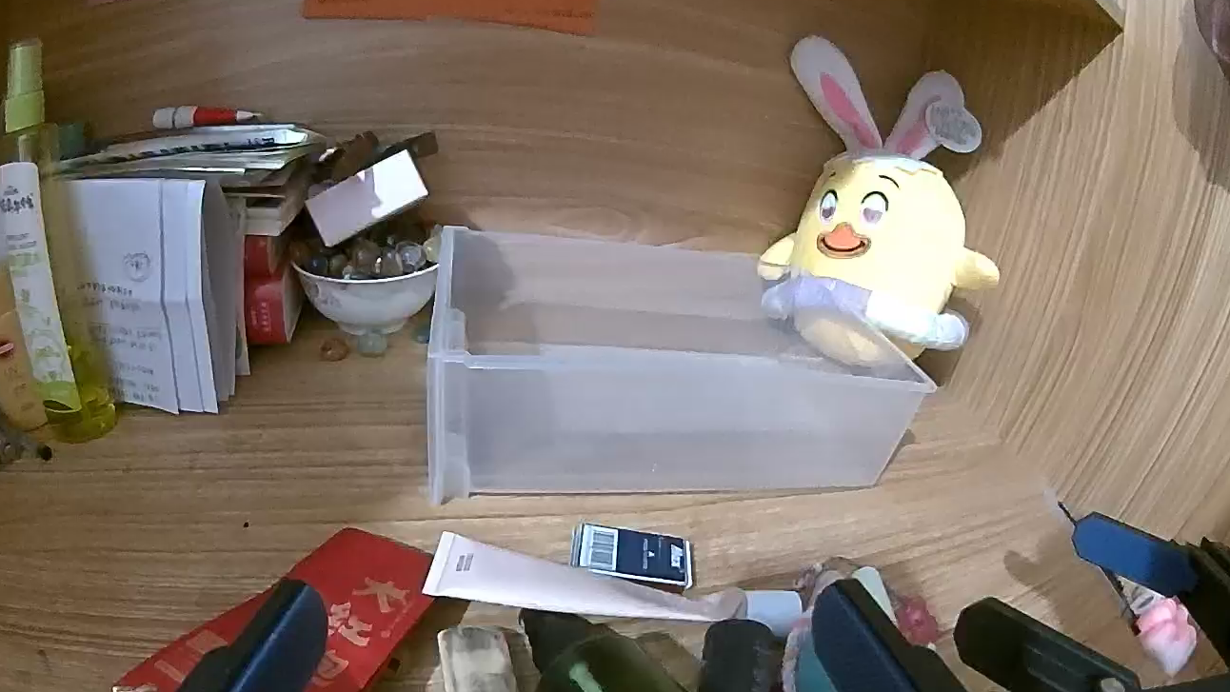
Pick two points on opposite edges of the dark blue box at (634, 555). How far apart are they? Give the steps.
Physical size ≈ 5.2 cm
Endpoints: (572, 543), (692, 567)
Size in the image = √((692 − 572)² + (567 − 543)²) = 122 px
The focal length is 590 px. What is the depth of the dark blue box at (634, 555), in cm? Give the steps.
Distance = focal length × physical size / size in the image = 590 × 5.2 / 122 = 25.1 cm
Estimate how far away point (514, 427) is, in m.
0.243
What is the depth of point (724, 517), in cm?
27.8
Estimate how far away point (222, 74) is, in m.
0.305
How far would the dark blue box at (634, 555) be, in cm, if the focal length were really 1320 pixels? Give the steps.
Distance = focal length × physical size / size in the image = 1320 × 5.2 / 122 = 56.3 cm
